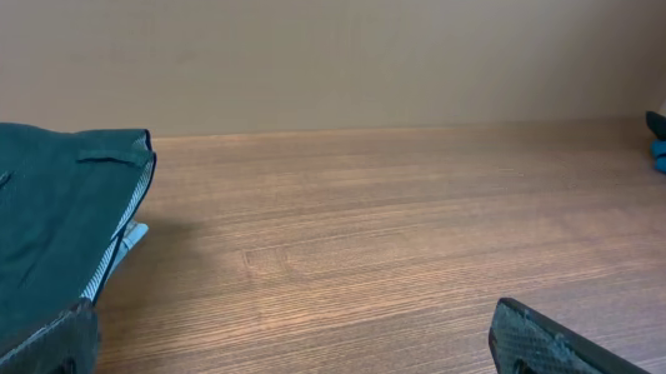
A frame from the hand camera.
For alignment with the black fabric at x=13, y=204, is a left correction of the hand required? Format: JSON
Answer:
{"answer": true}
Robot self-check: advance 7 cm in gripper direction; still short of the black fabric at x=13, y=204? Format: JSON
Answer:
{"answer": true}
